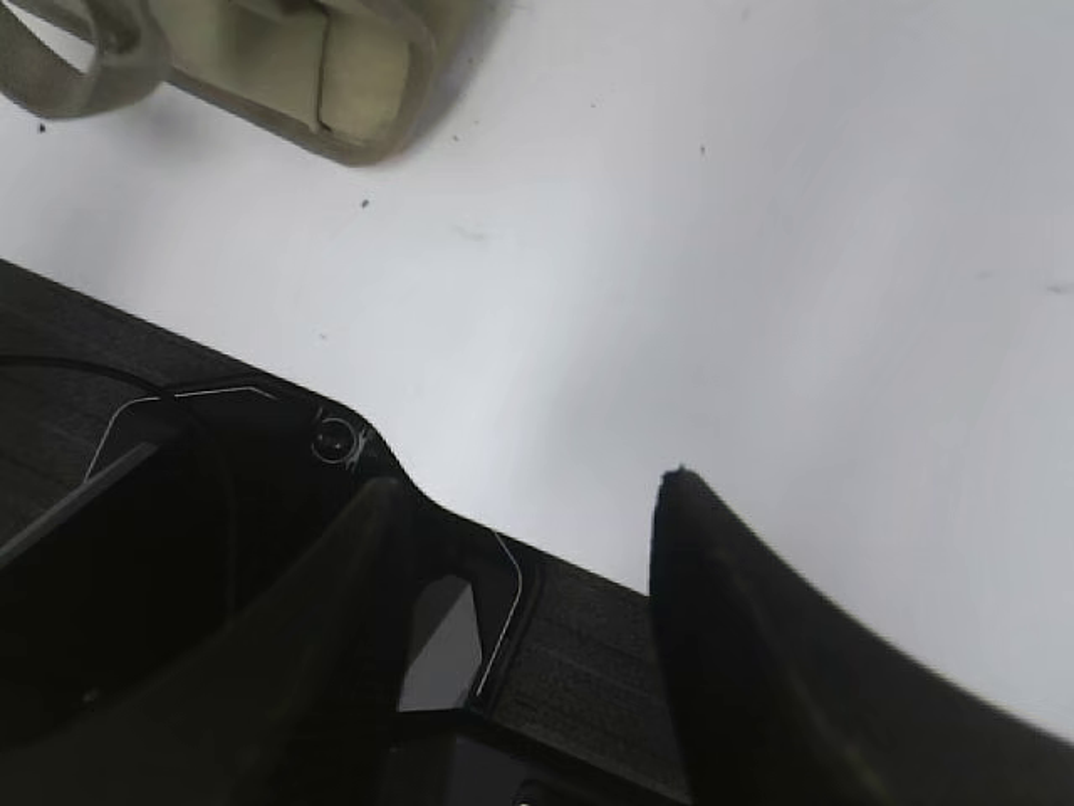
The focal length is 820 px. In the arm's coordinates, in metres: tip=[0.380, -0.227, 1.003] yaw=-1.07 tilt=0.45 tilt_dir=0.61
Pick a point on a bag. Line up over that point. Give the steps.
Bag: at (319, 68)
Going straight down, the gripper lands at: (550, 444)
Offset right in the image ≈ -0.086 m
Offset up in the image ≈ 0.146 m
Image right, in the arm's axes = (cos(yaw), sin(yaw)) = (cos(-1.07), sin(-1.07)) = (0.480, -0.877)
Image up, in the arm's axes = (-sin(yaw), cos(yaw)) = (0.877, 0.480)
Move = offset right × image right + offset up × image up = -0.086 × (0.480, -0.877) + 0.146 × (0.877, 0.480) = (0.087, 0.146) m
Target = tip + move = (0.380, -0.227) + (0.087, 0.146) = (0.467, -0.081) m
Distance to move = √(0.087² + 0.146²) = 0.170 m
Lined up before the move (within 0.02 m)? 0.170 ≥ 0.02, so no
